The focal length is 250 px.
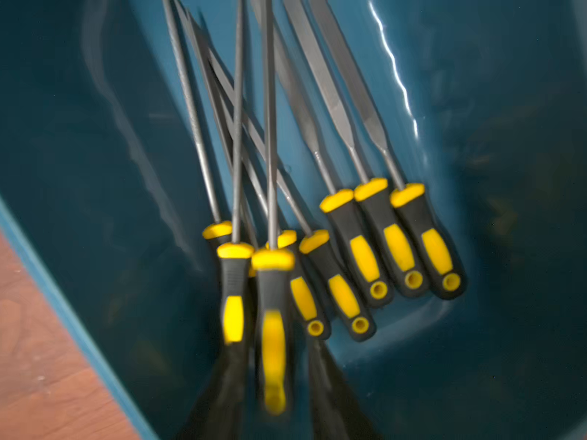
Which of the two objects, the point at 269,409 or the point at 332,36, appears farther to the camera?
the point at 332,36

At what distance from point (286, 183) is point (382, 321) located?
91 millimetres

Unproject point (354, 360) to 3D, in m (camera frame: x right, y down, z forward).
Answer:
(0.034, 0.075, 0.143)

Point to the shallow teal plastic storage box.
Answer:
(52, 152)

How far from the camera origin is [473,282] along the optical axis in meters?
0.133

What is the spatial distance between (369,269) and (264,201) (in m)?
0.061

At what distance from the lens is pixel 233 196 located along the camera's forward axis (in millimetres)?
122

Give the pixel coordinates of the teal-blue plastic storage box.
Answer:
(509, 190)

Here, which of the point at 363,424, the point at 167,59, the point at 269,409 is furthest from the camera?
the point at 167,59

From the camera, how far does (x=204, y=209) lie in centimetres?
12.7

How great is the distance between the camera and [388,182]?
129 mm

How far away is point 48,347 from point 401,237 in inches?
8.58

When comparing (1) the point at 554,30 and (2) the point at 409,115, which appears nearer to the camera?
(1) the point at 554,30

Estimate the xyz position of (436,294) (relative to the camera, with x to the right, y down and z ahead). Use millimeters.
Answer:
(74, 36, 133)

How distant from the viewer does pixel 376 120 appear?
12.1cm

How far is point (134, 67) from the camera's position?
0.367 feet

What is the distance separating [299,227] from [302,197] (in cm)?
1.4

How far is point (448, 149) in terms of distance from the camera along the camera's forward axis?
117mm

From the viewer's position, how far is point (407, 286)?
12.7 centimetres
